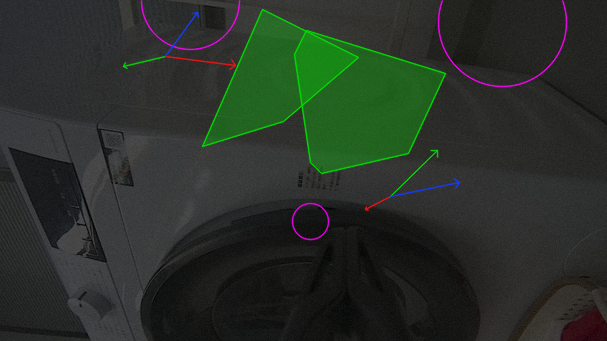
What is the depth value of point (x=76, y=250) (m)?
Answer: 0.486
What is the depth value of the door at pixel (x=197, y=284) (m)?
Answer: 0.467
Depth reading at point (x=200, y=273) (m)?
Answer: 0.450
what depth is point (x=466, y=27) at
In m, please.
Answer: 1.059
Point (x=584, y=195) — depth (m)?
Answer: 0.403
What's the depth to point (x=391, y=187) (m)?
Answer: 0.409
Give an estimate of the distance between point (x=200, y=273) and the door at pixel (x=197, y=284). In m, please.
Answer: 0.027
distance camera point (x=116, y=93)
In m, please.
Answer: 0.467
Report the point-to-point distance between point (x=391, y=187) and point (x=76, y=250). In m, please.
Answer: 0.420
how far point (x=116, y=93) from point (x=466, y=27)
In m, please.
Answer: 0.981
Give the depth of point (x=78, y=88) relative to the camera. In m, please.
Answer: 0.469
